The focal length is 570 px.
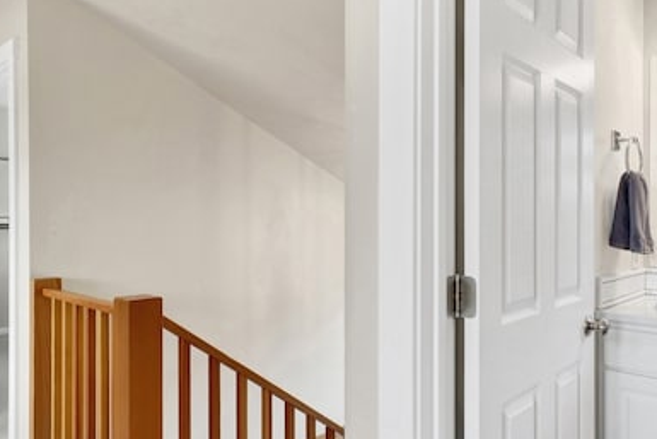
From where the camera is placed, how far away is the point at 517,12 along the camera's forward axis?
50.0 inches

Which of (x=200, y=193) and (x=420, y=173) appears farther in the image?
(x=200, y=193)

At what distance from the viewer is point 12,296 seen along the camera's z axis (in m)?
2.63

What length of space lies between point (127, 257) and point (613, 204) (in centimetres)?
227

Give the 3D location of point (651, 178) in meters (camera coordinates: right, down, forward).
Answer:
(1.31, -0.16, 2.28)

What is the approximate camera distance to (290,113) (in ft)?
11.2

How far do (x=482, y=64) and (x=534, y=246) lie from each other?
1.47 ft

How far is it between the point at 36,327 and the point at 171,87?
1407mm

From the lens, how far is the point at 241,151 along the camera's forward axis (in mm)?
3571

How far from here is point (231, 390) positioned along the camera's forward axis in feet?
11.8

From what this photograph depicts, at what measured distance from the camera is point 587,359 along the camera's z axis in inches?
63.2

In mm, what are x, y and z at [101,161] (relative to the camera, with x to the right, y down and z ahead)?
(-1096, -276, 2803)

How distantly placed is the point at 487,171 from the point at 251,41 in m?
1.88

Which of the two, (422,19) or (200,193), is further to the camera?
(200,193)

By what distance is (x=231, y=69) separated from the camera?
9.90 feet

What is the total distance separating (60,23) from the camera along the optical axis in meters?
2.65

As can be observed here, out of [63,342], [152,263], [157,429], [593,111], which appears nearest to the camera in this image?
[593,111]

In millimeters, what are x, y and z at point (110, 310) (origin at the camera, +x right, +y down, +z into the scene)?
(-785, 329, 2058)

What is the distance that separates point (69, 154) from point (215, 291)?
118 centimetres

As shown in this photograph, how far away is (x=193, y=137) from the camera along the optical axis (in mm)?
3280

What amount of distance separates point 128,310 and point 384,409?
1123 mm

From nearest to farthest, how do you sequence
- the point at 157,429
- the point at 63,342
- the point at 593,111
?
the point at 593,111 < the point at 157,429 < the point at 63,342
